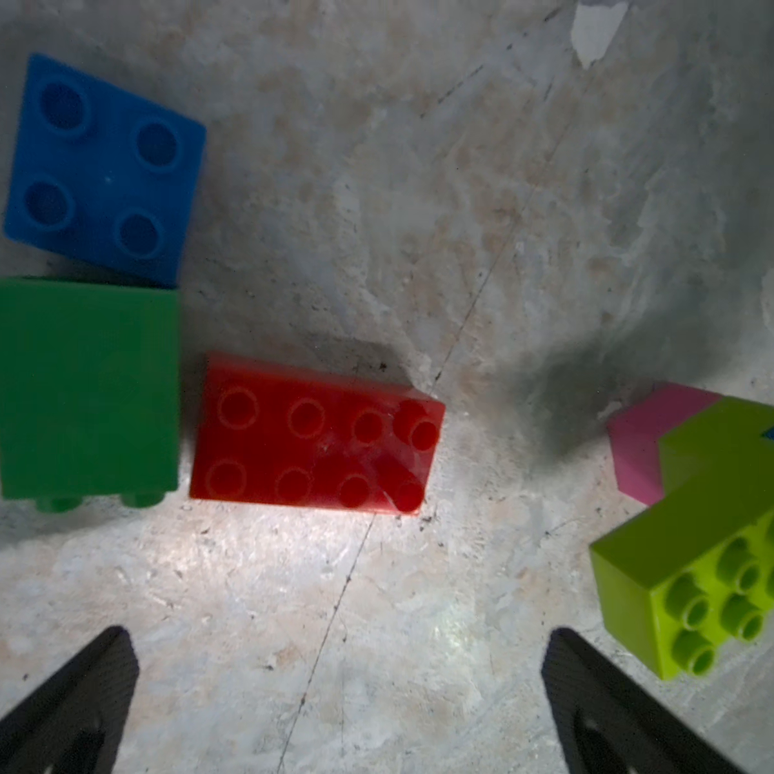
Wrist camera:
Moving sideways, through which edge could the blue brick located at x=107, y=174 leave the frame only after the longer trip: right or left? right
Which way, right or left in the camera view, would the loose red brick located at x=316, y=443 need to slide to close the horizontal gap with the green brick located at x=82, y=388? left
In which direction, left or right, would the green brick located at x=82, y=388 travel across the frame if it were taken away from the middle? left
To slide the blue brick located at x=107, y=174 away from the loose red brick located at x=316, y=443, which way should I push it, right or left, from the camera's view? left
